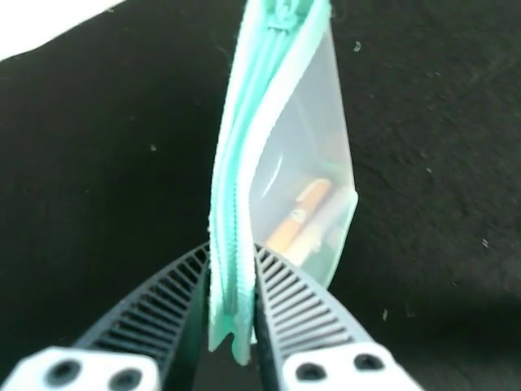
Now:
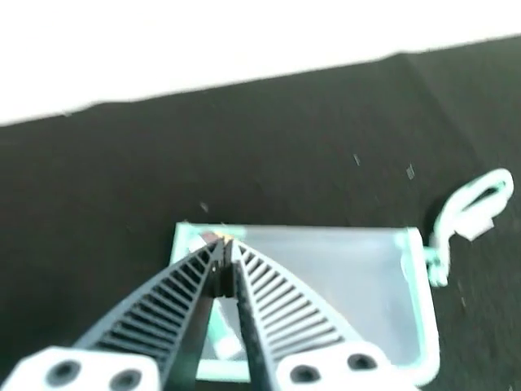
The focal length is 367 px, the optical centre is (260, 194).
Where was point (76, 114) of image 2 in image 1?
out of view
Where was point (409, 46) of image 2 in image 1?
out of view
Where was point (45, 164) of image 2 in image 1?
out of view
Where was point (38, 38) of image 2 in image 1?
out of view
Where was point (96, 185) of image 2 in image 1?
[39, 148]
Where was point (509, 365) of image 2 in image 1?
[486, 219]
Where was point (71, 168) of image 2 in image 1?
[7, 137]
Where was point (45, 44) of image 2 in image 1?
out of view
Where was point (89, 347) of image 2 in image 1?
on the gripper
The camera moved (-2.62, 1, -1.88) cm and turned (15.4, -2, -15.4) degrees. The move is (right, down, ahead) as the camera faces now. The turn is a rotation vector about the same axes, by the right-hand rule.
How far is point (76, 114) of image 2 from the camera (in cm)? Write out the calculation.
In image 1: out of view, so can't triangulate
Depth by eye ≈ 50.2 cm
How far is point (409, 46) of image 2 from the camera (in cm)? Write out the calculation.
In image 1: out of view, so can't triangulate
Depth by eye ≈ 51.5 cm
